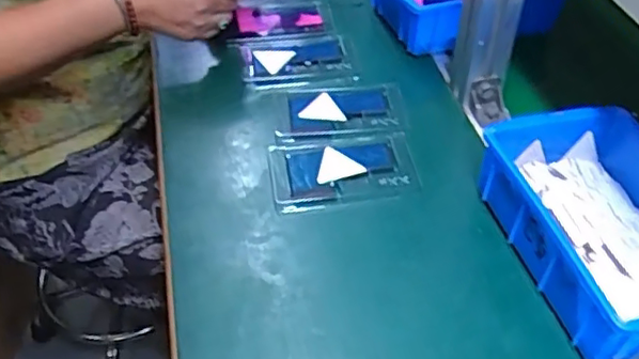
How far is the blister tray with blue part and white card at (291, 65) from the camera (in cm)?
69.8
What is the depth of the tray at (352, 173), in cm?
58.2
